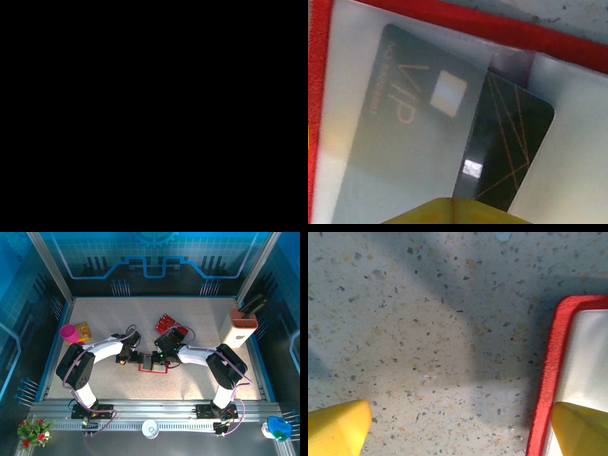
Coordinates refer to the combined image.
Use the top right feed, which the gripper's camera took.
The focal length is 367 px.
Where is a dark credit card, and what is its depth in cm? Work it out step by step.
Pixel: (516, 125)
Edges: (470, 133), (535, 152)
Apparent size = √((535 − 470)² + (152 − 133)²) = 68 px
Actual size ≈ 1.8 cm
Depth = focal length × actual size / apparent size = 367 × 1.8 / 68 = 9.7 cm
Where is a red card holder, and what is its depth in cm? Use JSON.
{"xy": [319, 89], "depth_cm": 13.0}
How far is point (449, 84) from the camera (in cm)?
10.5
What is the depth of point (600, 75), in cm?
8.6
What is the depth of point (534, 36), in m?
0.093
